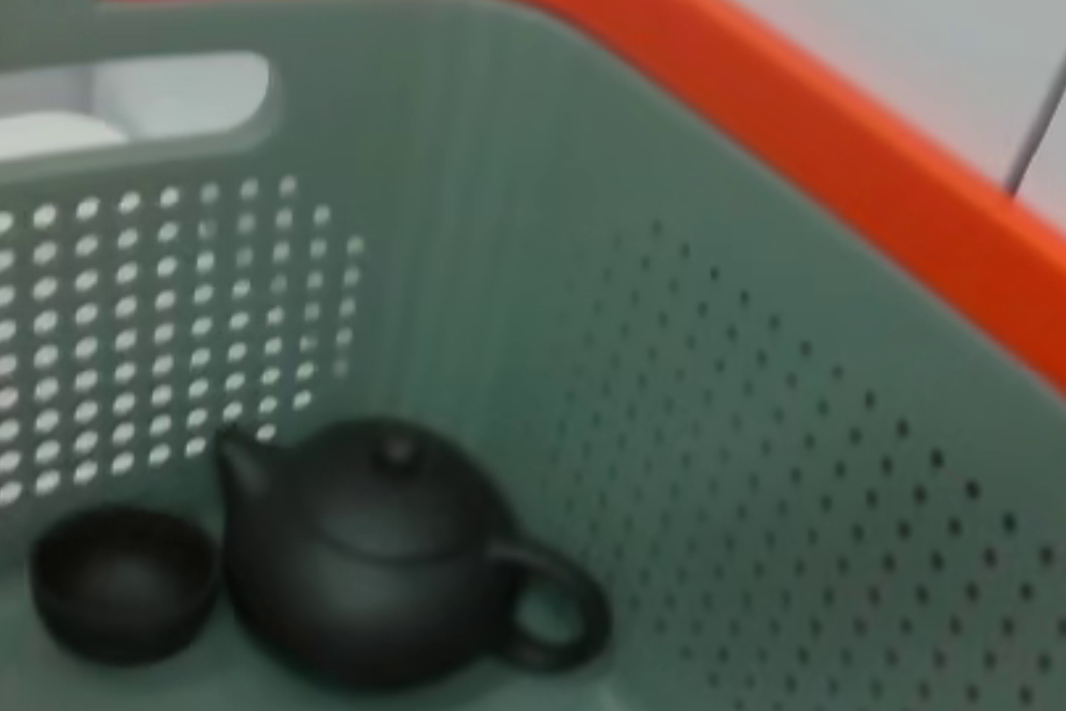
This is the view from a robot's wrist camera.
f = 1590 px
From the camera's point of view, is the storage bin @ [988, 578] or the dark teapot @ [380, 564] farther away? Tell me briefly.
The dark teapot is the farther one.
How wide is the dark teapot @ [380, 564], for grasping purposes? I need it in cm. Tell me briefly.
Approximately 8.5 cm.
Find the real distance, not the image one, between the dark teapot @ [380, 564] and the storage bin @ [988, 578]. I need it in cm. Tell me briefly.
Roughly 16.3 cm in a straight line.
